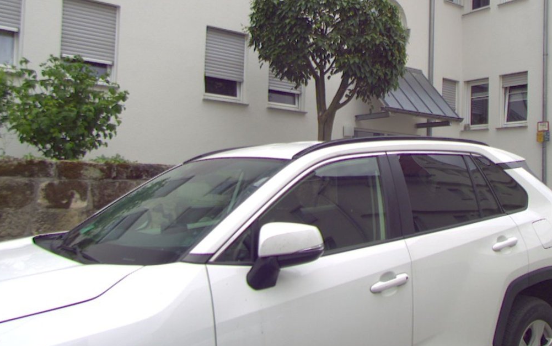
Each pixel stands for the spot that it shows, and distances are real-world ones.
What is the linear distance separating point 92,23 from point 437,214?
21.6 ft

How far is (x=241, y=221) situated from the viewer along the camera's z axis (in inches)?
153

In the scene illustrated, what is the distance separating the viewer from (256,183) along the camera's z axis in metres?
2.42

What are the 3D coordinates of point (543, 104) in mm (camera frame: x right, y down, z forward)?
(5736, -1410, 11396)

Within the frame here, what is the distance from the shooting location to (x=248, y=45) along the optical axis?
9.80m

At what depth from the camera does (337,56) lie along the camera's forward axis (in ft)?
25.6

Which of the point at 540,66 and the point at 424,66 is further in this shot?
the point at 424,66

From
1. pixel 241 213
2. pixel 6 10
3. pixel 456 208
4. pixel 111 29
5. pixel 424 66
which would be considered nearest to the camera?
pixel 456 208

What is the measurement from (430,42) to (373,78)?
5139 millimetres

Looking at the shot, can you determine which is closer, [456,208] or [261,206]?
[456,208]

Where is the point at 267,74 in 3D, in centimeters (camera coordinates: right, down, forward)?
(-15, -173, 1000)

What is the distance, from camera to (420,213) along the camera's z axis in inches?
149

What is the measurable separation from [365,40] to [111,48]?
3.91m

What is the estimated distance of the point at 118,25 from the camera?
863cm

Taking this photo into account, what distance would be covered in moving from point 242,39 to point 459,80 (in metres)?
6.12

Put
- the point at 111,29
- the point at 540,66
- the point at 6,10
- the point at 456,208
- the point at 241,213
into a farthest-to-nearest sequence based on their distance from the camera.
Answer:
the point at 540,66, the point at 111,29, the point at 6,10, the point at 241,213, the point at 456,208

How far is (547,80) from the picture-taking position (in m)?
11.2

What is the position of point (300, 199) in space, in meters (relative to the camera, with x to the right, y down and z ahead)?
(0.17, 0.17, 3.70)

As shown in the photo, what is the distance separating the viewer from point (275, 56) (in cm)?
857

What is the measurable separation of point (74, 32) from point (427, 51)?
7.72 m

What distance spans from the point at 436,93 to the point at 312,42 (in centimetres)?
480

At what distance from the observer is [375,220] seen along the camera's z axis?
417 cm

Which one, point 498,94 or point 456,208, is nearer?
point 456,208
